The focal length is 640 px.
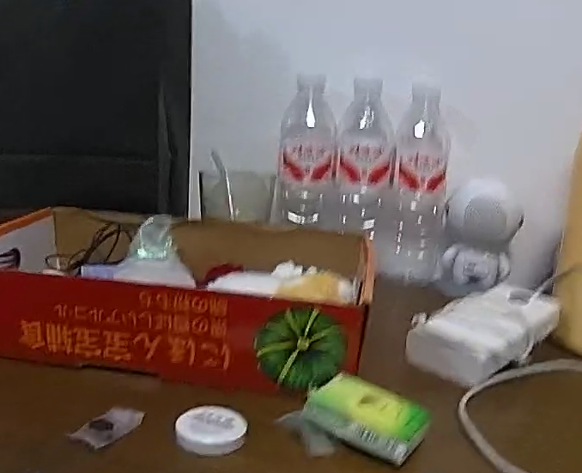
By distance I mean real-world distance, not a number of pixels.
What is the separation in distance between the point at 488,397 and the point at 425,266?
30.1 cm

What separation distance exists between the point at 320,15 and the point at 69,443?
1.799 ft

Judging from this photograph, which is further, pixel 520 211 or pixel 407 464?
pixel 520 211

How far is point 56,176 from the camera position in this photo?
2.164 ft

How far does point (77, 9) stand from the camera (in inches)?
24.78

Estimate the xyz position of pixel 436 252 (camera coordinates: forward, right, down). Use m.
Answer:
(0.713, 0.165, 0.016)

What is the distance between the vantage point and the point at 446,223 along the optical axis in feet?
2.273

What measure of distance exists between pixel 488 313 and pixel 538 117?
30.8 centimetres

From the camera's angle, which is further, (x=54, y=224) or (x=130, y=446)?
(x=54, y=224)

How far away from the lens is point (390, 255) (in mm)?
721

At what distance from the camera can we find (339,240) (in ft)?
1.993

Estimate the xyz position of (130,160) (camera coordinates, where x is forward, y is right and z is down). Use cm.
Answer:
(64.3, -16.3, -8.0)

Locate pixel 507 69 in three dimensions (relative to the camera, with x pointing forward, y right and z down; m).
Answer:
(0.689, 0.248, -0.196)

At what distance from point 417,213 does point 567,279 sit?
0.192 metres

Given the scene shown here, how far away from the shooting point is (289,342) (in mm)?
397

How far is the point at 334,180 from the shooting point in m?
0.689

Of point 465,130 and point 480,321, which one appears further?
point 465,130

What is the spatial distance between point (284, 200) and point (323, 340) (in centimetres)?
32.7

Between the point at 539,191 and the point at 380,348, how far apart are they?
33.6cm

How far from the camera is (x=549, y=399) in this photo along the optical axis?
17.10 inches

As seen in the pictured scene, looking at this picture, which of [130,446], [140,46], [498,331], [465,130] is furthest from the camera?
[465,130]

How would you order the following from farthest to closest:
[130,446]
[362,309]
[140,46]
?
[140,46]
[362,309]
[130,446]

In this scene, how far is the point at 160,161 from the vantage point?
0.649 m
